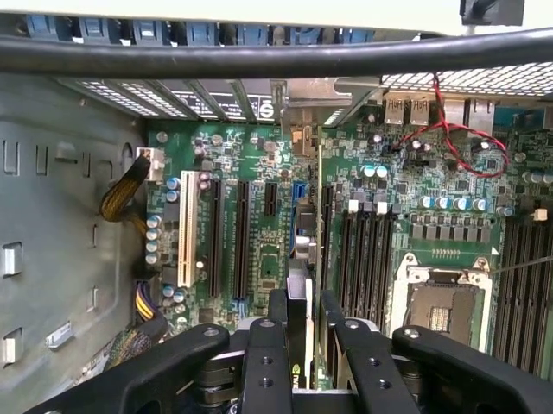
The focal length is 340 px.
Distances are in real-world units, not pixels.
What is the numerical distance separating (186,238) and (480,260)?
0.224 metres

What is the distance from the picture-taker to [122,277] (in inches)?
9.56

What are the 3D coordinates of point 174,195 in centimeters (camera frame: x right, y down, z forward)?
(-7.6, -1.2, 25.3)

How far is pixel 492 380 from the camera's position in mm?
80

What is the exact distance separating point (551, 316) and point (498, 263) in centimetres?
5.9

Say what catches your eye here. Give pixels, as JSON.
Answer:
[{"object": "graphics card", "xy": [300, 341]}, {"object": "tiny green emblem", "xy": [295, 368]}]

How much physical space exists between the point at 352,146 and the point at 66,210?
0.627 feet

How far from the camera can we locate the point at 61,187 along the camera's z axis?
17.2 centimetres

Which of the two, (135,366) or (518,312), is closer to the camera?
(135,366)

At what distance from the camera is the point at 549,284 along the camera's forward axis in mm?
258

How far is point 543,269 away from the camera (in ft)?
0.841

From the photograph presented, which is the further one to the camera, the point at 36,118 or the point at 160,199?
the point at 160,199

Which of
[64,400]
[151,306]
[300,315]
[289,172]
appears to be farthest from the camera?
[289,172]

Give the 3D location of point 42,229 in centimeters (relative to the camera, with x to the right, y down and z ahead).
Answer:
(-11.1, 0.9, 16.0)

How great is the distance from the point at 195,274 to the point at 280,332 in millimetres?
165

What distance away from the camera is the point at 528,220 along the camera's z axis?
24.2 cm

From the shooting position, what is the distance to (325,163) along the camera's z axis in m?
0.256

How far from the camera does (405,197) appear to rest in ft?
0.840
